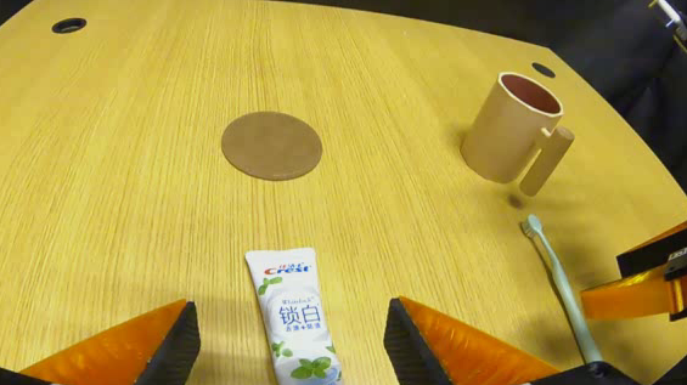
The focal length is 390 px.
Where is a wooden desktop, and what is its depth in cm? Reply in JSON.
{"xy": [71, 171], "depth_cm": 28.0}
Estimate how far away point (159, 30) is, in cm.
47.7
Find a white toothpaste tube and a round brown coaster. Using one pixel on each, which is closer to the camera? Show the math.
White toothpaste tube: pixel (300, 346), depth: about 19.3 cm
Round brown coaster: pixel (272, 146), depth: about 34.1 cm
Depths: 19.3 < 34.1
Closer to the camera: white toothpaste tube
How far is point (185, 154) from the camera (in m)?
0.32
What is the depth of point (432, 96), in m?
0.46
